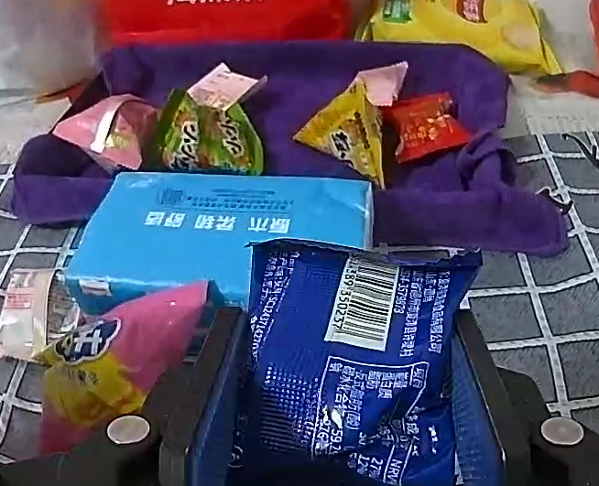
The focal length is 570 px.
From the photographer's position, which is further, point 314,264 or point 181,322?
point 181,322

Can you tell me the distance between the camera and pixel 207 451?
0.268ft

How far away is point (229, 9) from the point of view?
18.54 inches

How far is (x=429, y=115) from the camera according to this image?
1.293 ft

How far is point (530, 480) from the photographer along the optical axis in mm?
71

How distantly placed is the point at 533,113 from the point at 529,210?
155mm

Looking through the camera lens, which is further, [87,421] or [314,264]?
[87,421]

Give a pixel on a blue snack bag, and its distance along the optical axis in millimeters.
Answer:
(356, 363), 107 millimeters

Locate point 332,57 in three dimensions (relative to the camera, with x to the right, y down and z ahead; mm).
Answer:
(27, -162, 475)

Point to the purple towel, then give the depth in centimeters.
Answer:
(288, 80), 48.7 centimeters

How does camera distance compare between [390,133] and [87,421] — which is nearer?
[87,421]

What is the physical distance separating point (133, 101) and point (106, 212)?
121mm

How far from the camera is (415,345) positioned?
0.356 feet

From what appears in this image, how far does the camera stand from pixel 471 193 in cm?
31.8

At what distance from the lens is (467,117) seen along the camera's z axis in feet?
1.282

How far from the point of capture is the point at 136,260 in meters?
0.279

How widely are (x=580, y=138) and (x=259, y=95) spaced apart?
0.269 m

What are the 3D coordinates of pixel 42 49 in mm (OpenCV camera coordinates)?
(-256, -181, 492)
